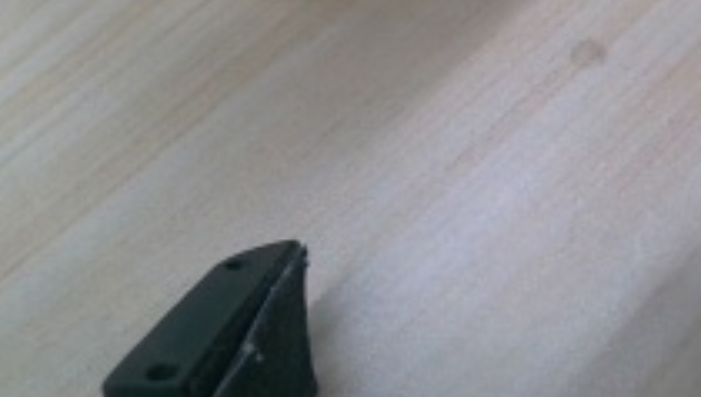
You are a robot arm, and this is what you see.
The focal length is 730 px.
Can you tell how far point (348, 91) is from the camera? 128 millimetres
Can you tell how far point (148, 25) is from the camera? 139 millimetres
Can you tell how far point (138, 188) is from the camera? 125 millimetres
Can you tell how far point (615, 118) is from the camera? 119 millimetres
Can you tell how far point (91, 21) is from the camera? 141 millimetres
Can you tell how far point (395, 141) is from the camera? 123 millimetres
